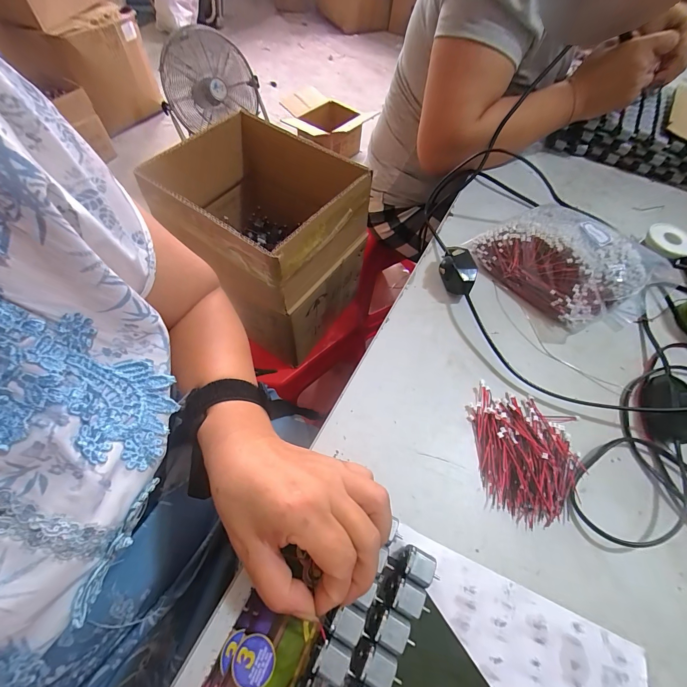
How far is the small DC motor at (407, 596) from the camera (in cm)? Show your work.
Edge pixels: (416, 585), (403, 616)
Real size ~ 2.2 cm
Size in pixels = sqrt((416 - 403)**2 + (616 - 585)**2) = 34 px
Focal length ~ 320 px
Depth = focal length * real size / size in pixels = 320 * 2.2 / 34 = 20.7 cm
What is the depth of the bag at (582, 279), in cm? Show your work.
Edge pixels: (464, 245), (675, 283)
Real size ~ 24.1 cm
Size in pixels = sqrt((675 - 464)**2 + (283 - 245)**2) = 214 px
Depth = focal length * real size / size in pixels = 320 * 24.1 / 214 = 36.0 cm
